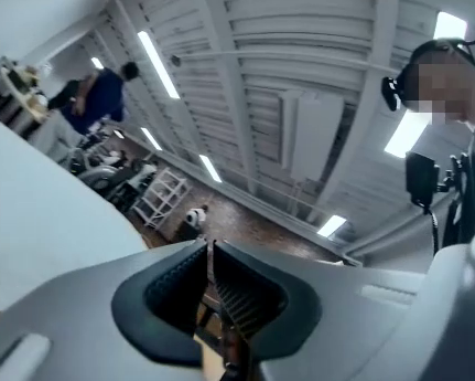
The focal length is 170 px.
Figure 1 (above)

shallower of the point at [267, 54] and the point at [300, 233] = the point at [267, 54]
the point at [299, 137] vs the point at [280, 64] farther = the point at [299, 137]
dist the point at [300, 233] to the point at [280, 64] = 3.93 m
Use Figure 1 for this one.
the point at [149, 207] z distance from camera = 5.07 m
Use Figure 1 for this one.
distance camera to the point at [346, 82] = 1.45 m
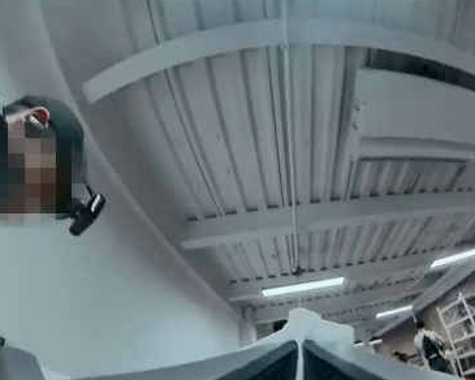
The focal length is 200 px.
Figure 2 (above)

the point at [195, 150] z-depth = 1.94 m
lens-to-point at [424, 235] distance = 2.36 m
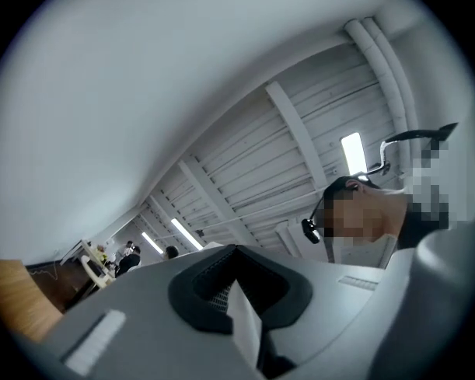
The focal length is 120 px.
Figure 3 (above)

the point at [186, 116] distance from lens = 1.01 m
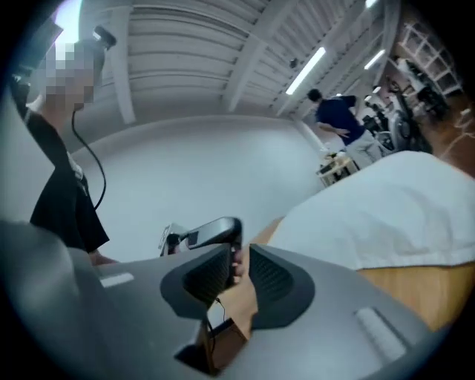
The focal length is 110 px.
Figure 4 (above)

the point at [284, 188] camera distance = 1.84 m
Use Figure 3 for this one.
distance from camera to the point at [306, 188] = 1.76 m
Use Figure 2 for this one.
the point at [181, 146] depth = 1.92 m
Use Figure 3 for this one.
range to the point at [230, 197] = 2.30 m
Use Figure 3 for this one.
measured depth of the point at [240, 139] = 1.70 m
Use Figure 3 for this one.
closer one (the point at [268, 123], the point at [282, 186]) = the point at [268, 123]
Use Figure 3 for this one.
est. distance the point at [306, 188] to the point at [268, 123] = 1.17 m
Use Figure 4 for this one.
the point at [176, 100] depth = 1.40 m
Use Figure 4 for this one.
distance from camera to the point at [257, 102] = 2.36 m
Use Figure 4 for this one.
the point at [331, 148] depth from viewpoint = 3.45 m
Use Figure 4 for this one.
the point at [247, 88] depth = 1.87 m
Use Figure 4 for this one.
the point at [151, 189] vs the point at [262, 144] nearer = the point at [151, 189]
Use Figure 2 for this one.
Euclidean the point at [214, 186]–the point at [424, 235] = 3.56 m
